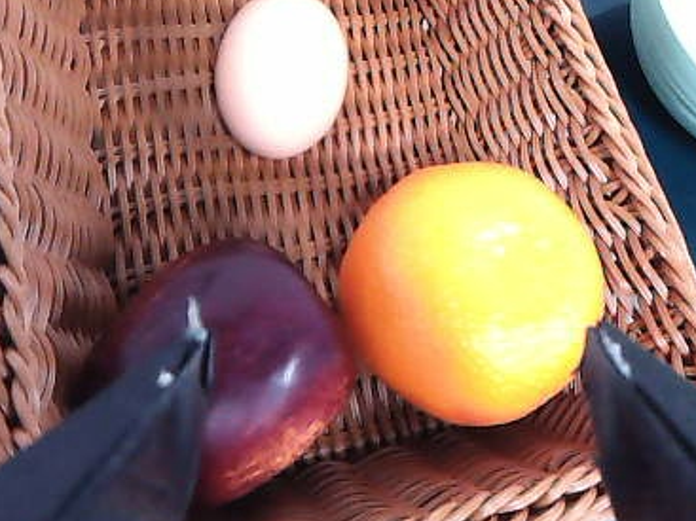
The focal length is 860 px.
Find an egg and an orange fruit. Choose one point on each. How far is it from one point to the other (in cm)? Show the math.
Egg: at (283, 55), depth ≈ 27.3 cm
Orange fruit: at (469, 287), depth ≈ 23.3 cm
Offset across the image ≈ 8.7 cm
Depth offset = 27.3 − 23.3 = 4.0 cm
Distance = √(offset across the image² + depth offset²) = √(8.7² + 4.0²) = 9.6 cm
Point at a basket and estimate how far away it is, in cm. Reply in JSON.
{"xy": [99, 163], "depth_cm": 28.1}
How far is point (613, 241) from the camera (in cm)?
27.5
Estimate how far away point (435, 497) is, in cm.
22.1
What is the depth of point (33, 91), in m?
0.248
